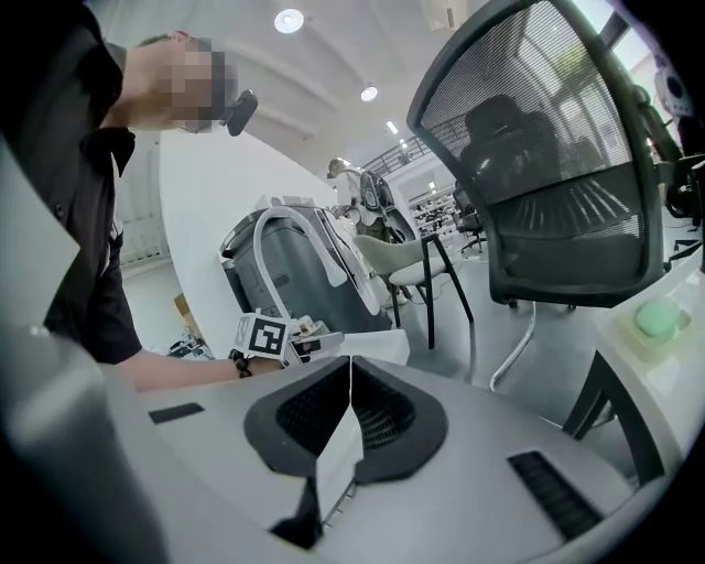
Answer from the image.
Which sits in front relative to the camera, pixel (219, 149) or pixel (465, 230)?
Pixel (219, 149)
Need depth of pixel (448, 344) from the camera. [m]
0.85m
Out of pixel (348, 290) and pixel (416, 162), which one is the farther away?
Pixel (416, 162)
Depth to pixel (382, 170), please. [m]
5.16m
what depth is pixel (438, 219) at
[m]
4.92m
